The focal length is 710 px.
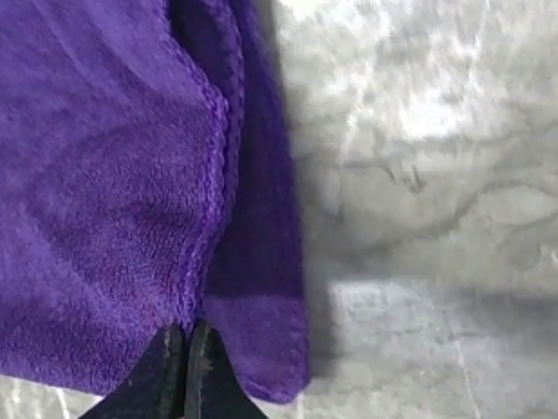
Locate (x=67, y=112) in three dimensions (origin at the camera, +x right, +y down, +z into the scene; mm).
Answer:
(-63, -29, 209)

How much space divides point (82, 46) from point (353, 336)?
4.20 inches

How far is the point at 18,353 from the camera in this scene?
236 mm

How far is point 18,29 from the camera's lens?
208 mm

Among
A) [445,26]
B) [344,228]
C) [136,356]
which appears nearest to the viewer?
[445,26]

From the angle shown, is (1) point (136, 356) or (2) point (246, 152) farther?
(1) point (136, 356)

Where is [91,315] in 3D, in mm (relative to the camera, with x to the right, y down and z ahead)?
(-59, 33, 218)

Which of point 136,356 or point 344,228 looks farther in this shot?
point 136,356

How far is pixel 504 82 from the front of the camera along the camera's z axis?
0.142 m

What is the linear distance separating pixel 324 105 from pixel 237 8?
30 mm

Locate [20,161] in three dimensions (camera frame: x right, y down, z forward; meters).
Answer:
(-0.085, -0.016, 0.228)

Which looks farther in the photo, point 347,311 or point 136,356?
point 136,356

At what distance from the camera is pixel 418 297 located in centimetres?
16.4

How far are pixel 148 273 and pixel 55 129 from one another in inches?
2.27

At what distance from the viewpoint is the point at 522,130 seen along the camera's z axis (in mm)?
142

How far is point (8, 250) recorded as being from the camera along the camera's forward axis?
240 mm

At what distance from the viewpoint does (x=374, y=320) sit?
17.3cm

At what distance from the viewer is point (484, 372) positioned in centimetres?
16.0

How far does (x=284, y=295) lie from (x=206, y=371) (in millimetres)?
69

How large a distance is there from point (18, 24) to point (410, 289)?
13.6cm

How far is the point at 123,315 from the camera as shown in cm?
20.7

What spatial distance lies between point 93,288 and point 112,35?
0.249 feet

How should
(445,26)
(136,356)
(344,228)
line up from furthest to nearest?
(136,356), (344,228), (445,26)
